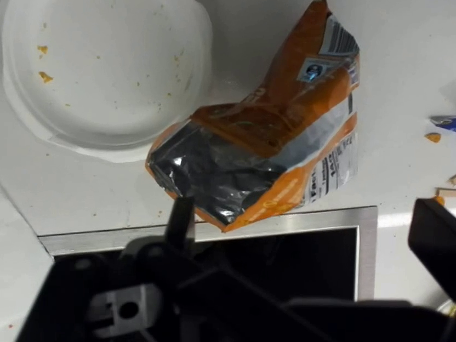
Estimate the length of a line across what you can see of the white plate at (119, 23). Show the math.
Actual span ≈ 14.0 cm
Opposite edges: (4, 67), (210, 67)
Span in pixels = 210 - 4 = 206 px
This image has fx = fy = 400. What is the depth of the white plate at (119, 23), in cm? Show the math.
Distance = focal length * actual span / span in pixels = 400 * 14.0 / 206 = 27.2 cm
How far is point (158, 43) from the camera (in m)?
0.29
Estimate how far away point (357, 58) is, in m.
0.24
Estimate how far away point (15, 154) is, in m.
0.30
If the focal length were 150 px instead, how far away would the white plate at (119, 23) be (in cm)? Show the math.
Distance = focal length * actual span / span in pixels = 150 * 14.0 / 206 = 10.2 cm
